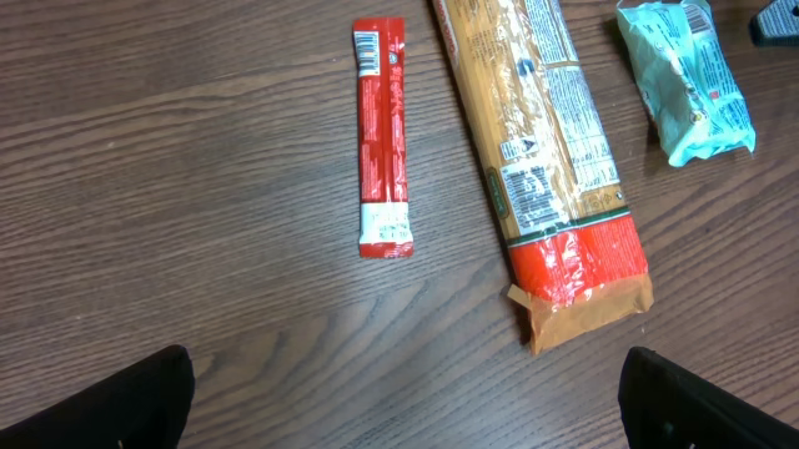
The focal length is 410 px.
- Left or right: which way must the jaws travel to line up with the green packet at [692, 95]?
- right
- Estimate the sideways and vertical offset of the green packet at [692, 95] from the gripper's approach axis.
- 19.5 centimeters right, then 3.2 centimeters up
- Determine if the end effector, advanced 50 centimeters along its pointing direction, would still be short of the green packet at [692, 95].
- nope
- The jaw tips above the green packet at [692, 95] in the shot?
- nope
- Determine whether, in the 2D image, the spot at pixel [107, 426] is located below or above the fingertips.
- below
